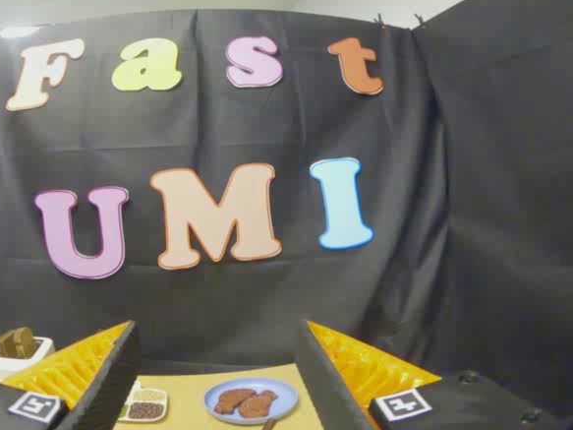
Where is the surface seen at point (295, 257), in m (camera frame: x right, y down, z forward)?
(0.029, 0.145, 0.960)

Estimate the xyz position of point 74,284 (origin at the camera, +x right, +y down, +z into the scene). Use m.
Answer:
(-0.618, 0.252, 0.788)

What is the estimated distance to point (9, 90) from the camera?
30.35 inches

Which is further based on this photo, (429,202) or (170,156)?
(429,202)

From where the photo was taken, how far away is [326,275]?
972 mm

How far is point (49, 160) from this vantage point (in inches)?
31.66

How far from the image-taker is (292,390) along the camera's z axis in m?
0.639

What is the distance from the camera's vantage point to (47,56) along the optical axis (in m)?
0.823

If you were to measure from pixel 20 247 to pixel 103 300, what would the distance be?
34.3cm

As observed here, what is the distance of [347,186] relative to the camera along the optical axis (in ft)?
3.375

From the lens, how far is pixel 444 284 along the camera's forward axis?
3.497 feet

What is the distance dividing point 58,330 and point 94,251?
330 mm

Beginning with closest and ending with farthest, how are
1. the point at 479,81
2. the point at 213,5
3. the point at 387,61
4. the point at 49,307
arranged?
the point at 49,307 → the point at 479,81 → the point at 387,61 → the point at 213,5

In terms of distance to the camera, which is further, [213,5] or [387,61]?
[213,5]

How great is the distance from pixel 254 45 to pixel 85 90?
63.4cm

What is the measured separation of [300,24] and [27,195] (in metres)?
1.269

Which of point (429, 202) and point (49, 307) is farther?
point (429, 202)

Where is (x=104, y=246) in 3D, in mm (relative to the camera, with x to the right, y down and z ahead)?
(-522, 112, 826)

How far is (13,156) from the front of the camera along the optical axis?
765 mm

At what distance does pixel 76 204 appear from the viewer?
81.8 centimetres

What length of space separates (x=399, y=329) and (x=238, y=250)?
0.633 m

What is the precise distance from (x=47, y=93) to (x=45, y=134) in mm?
189

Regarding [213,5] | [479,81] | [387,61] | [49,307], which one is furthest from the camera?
[213,5]
